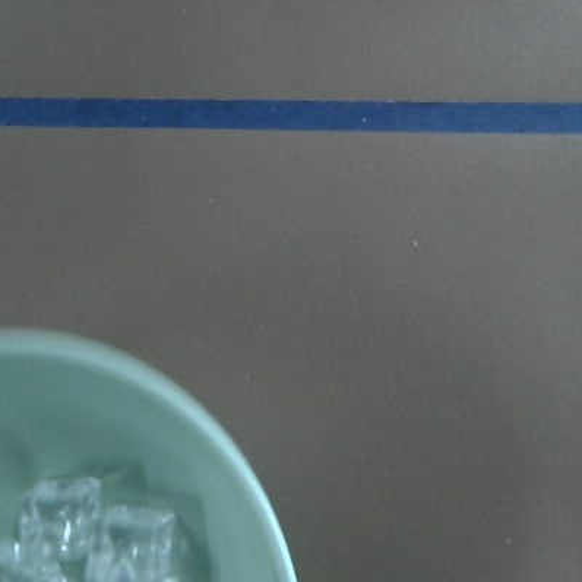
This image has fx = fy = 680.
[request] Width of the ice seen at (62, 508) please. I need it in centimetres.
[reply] roughly 2.1 cm
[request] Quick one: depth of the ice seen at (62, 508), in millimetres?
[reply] Close to 186 mm.
